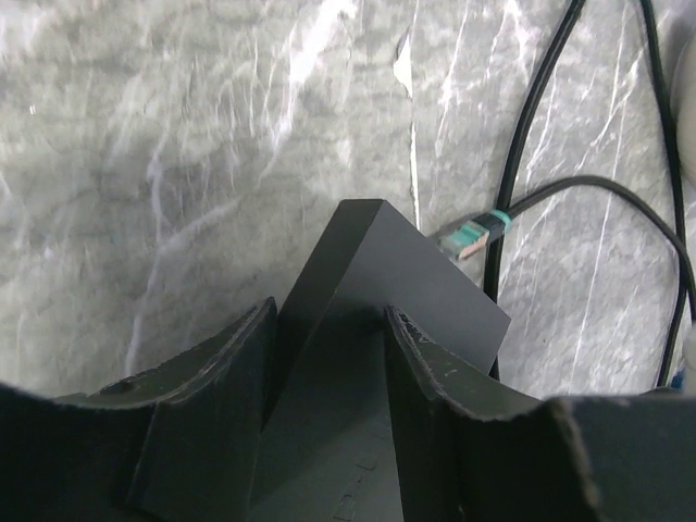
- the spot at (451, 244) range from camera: 18.5 centimetres
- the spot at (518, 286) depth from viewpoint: 24.8 centimetres
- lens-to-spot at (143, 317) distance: 12.9 centimetres
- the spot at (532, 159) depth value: 24.3 centimetres
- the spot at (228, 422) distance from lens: 9.3 centimetres
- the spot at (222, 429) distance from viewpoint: 8.9 centimetres
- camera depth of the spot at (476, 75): 20.7 centimetres
